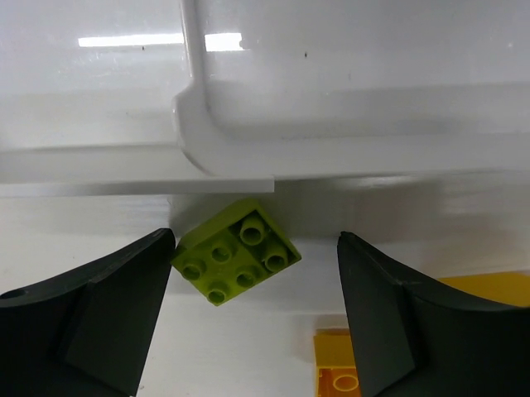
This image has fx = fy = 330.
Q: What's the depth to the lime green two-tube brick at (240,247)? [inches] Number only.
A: 5.3
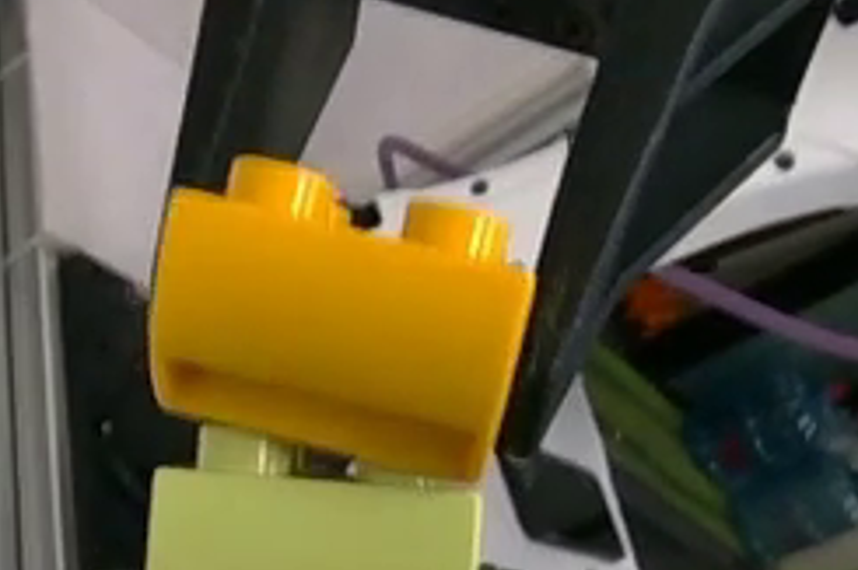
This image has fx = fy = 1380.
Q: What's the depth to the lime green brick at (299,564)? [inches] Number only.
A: 5.3
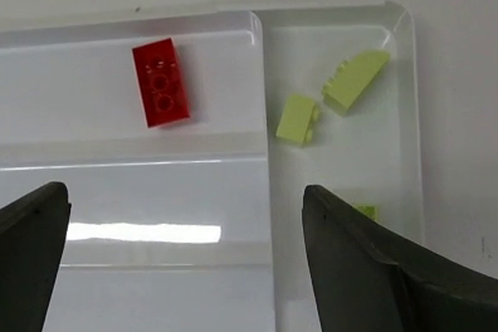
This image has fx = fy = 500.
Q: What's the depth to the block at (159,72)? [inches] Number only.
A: 14.5
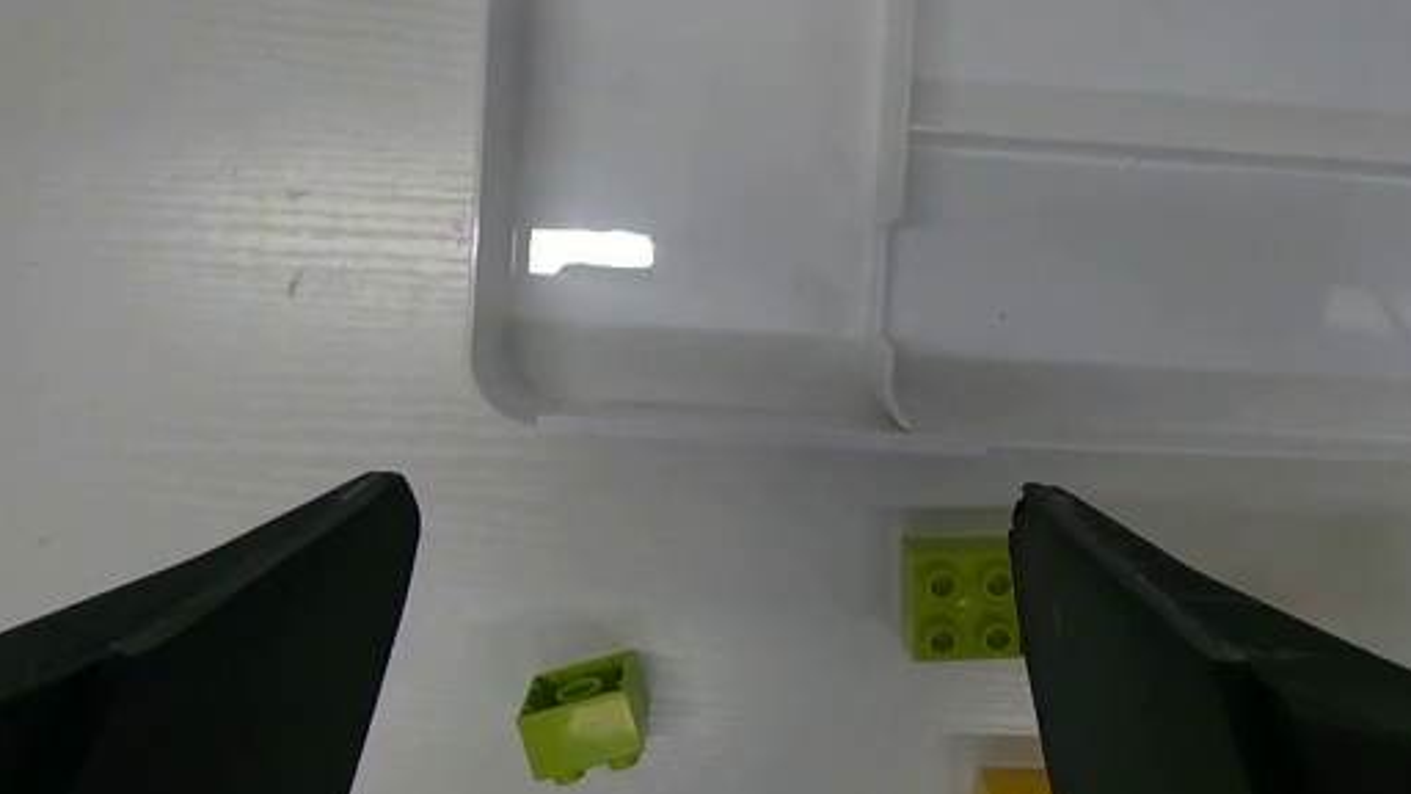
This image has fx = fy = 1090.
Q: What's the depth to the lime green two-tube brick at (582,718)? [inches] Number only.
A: 11.7
